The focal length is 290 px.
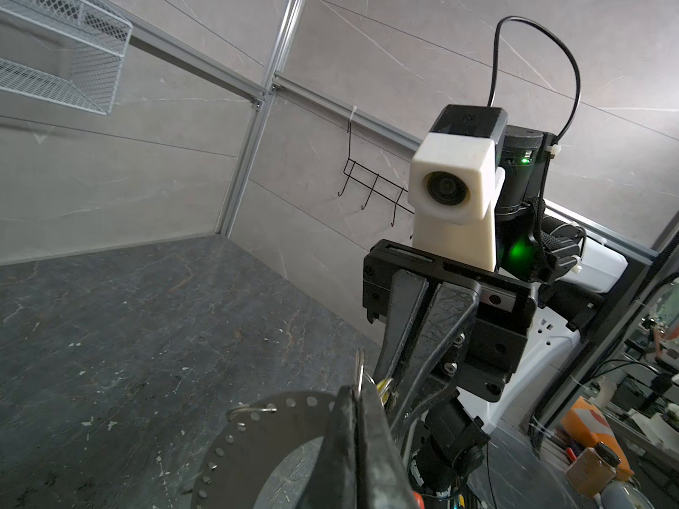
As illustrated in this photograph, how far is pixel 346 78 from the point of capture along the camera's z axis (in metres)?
0.749

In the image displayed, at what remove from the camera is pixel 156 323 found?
538 millimetres

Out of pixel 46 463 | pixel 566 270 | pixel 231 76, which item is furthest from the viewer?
pixel 231 76

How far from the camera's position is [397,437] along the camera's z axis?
0.125 m

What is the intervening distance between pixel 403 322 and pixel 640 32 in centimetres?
79.9

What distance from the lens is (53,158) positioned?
1.712 feet

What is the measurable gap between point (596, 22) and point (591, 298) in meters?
0.551

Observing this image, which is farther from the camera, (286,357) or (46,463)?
(286,357)

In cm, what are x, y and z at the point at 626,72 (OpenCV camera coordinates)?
(58.2, -34.4, 52.1)

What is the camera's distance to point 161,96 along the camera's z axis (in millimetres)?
617

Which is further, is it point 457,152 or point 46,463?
point 46,463

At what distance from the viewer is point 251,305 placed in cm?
69.2

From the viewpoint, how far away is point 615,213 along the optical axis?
0.567 m

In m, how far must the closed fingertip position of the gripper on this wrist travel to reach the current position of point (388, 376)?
0.039

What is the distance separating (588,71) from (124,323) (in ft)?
3.275

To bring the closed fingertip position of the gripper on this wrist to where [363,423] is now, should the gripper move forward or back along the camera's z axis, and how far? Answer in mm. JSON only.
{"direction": "back", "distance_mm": 20}

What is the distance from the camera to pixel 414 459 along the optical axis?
1.581 feet

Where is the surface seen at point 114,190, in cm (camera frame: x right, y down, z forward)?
(-47.3, -12.8, 63.1)

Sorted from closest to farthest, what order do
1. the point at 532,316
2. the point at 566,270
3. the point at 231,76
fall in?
1. the point at 532,316
2. the point at 566,270
3. the point at 231,76

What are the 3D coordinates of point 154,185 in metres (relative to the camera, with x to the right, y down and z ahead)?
(-0.436, -0.155, 0.701)

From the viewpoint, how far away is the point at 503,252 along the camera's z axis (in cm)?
24.6

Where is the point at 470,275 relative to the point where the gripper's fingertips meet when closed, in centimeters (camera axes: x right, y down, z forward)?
(7.3, -3.5, 7.0)

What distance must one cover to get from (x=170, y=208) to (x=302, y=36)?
566 millimetres

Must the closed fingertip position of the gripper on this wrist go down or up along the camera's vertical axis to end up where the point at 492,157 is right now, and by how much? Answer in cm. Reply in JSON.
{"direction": "up", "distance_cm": 8.4}

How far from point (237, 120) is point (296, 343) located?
0.593m

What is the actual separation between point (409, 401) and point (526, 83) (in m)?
0.734

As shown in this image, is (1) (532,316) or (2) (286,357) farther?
(2) (286,357)
